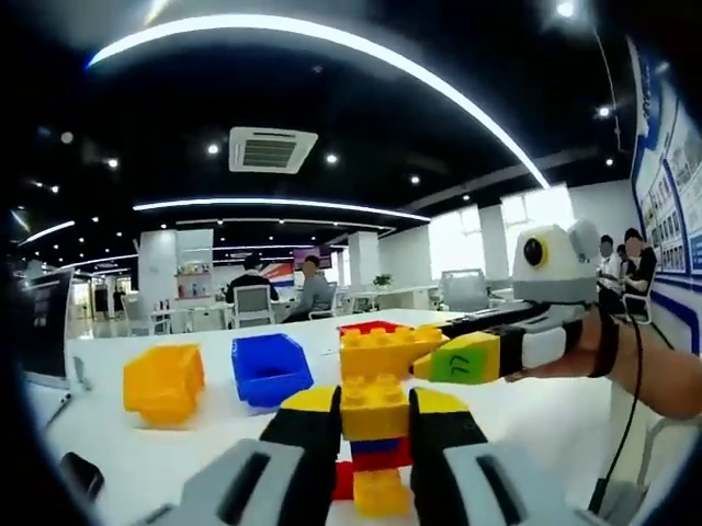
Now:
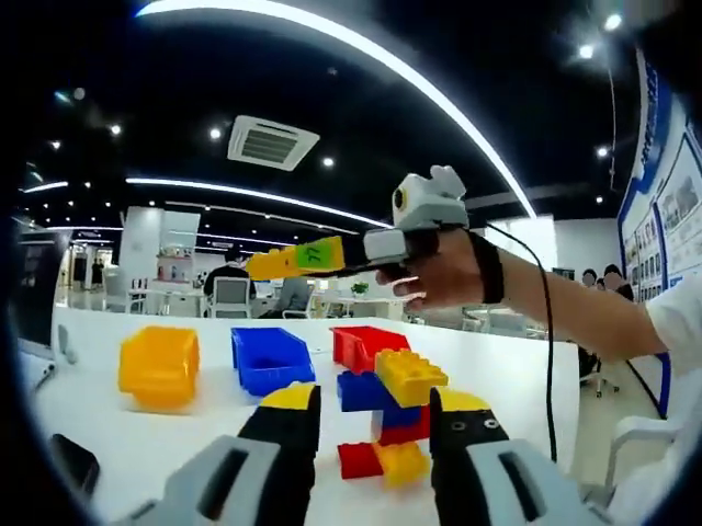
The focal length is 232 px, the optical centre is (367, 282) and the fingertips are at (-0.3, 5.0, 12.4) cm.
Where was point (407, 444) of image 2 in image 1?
[384, 471]
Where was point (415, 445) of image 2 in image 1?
[395, 473]
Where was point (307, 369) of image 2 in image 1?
[306, 375]
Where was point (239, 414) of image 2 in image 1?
[240, 426]
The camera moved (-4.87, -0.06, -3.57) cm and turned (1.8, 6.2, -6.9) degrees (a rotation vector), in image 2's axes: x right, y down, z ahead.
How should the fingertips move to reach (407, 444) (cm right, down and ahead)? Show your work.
In image 1: (384, 471)
Lens distortion: too large to triangulate
Estimated depth ≈ 15.6 cm
Right of the camera ≈ 3.3 cm
Down from the camera ≈ 13.4 cm
Offset = (right, down, depth) − fingertips = (3.3, 13.4, 15.6) − (-0.3, 5.0, 12.4) = (3.6, 8.4, 3.2) cm
Between the fingers? no
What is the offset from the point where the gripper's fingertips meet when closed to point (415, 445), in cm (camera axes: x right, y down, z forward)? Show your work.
In image 1: (395, 473)
Lens distortion: too large to triangulate
Estimated depth ≈ 15.5 cm
Right of the camera ≈ 4.0 cm
Down from the camera ≈ 13.5 cm
Offset = (right, down, depth) − fingertips = (4.0, 13.5, 15.5) − (-0.3, 5.0, 12.4) = (4.3, 8.5, 3.1) cm
Between the fingers? no
